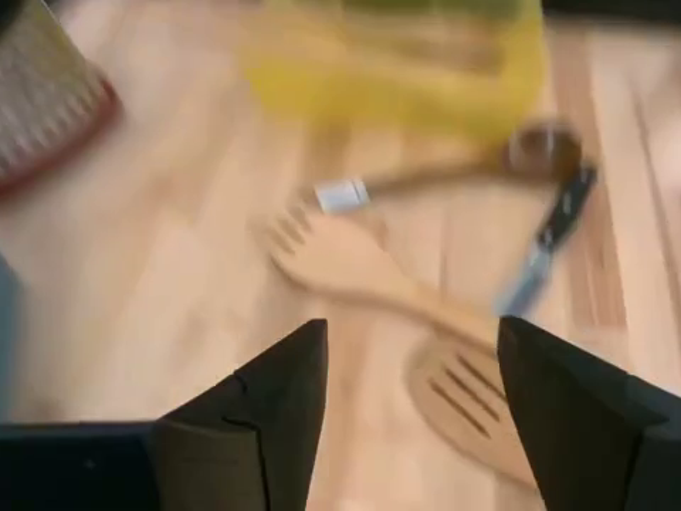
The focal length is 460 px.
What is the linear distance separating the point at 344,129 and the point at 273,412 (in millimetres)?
381

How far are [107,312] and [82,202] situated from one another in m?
0.110

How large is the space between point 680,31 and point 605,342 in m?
0.405

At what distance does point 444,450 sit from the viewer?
273 mm

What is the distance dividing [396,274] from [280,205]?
0.113 meters

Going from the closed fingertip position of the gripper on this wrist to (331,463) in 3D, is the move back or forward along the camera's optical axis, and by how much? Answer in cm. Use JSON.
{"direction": "forward", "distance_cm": 16.6}

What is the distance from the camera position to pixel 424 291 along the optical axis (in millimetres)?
330

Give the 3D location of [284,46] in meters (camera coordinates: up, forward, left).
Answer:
(0.172, 0.383, 0.045)

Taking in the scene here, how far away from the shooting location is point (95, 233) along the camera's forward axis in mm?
373

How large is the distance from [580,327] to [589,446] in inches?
10.81

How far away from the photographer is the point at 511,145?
1.260 ft

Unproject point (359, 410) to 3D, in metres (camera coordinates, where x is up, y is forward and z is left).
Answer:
(-0.098, 0.289, -0.012)

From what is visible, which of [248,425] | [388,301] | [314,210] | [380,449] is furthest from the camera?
[314,210]

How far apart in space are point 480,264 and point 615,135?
198 mm

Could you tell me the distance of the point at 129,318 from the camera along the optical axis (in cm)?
33.2

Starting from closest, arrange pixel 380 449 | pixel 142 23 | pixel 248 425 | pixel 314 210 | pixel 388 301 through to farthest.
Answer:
1. pixel 248 425
2. pixel 380 449
3. pixel 388 301
4. pixel 314 210
5. pixel 142 23

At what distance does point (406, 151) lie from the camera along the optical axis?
0.403m

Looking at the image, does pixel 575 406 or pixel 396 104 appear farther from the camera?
pixel 396 104

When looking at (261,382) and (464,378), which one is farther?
(464,378)

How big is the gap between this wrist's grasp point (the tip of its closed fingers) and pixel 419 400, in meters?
0.198

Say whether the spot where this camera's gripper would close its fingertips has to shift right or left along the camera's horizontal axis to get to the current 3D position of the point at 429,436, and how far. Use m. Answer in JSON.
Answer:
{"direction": "right", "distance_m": 0.036}

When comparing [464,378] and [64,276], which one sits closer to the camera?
[464,378]

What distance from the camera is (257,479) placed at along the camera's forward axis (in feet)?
0.191

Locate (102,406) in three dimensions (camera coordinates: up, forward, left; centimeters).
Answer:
(-9.6, 30.1, 14.9)

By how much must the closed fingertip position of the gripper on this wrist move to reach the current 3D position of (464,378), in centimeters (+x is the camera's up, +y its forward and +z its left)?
(-6.0, 18.7, -6.3)

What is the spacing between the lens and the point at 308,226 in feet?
1.199

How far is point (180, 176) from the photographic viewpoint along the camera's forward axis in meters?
0.400
